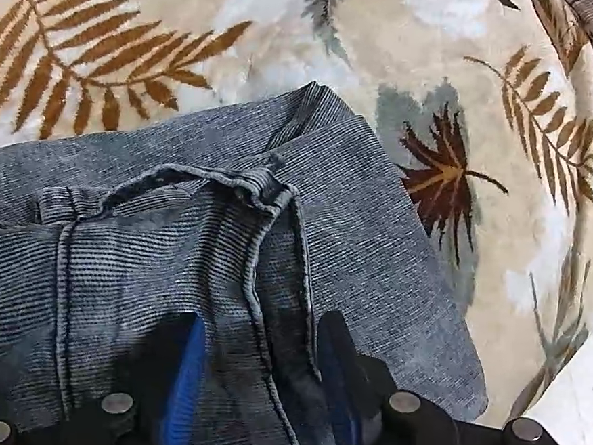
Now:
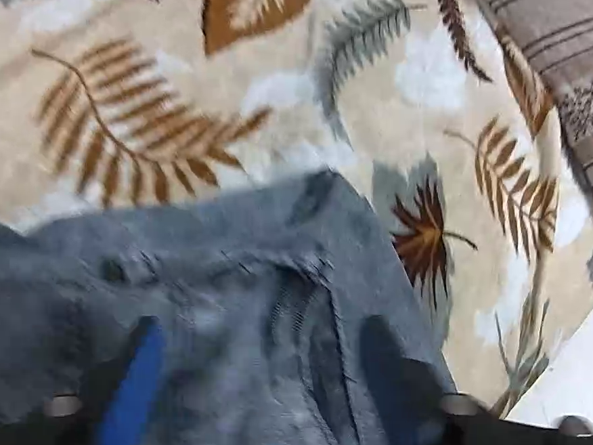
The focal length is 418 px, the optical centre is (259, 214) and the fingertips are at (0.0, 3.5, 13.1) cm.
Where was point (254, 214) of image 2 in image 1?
[219, 138]
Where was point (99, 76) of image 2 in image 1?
[53, 1]
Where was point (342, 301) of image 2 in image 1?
[327, 250]
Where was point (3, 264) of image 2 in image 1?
out of view
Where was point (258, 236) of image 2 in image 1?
[219, 163]
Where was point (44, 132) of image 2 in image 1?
out of view
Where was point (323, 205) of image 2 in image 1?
[307, 126]
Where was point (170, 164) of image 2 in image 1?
[124, 88]
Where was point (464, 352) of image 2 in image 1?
[491, 320]
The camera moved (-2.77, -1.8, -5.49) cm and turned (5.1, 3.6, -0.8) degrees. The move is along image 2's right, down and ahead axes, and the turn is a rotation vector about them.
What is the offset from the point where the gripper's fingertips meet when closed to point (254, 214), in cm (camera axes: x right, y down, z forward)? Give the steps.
In image 1: (219, 138)
Lens distortion: small
With the camera's turn undone = (219, 138) rotated by (-5.1, -3.6, 0.8) degrees = (194, 175)
Shift in x = 194 − 254 = -60 px
Pixels from centre = 194 − 259 = -65 px
Depth = (focal length × move right − pixels from centre × move ahead) ÷ shift = (418 × (-2.77) − (-65) × (-5.49)) ÷ (-60) = (-1157.86 − 356.85) ÷ (-60) = -1514.71 ÷ (-60) = 25.2 cm
Right of the camera = (x − centre x) × depth ÷ focal length = (254 − 259) × 25.2 ÷ 418 = -0.3 cm
Down from the camera = (y − centre y) × depth ÷ focal length = (214 − 214) × 25.2 ÷ 418 = 0.0 cm
From the fingertips = (right, down, depth) − fingertips = (-0.3, 0.0, 25.2) − (0.0, 3.5, 13.1) = (-0.3, -3.5, 12.1) cm
Between the fingers? no
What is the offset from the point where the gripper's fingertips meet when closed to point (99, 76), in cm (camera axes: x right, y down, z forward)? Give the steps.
In image 1: (53, 1)
Lens distortion: too large to triangulate
Depth by eye ≈ 27.4 cm
Right of the camera ≈ -11.6 cm
Down from the camera ≈ -10.0 cm
From the fingertips = (right, down, depth) − fingertips = (-11.6, -10.0, 27.4) − (0.0, 3.5, 13.1) = (-11.6, -13.5, 14.3) cm
Between the fingers? no
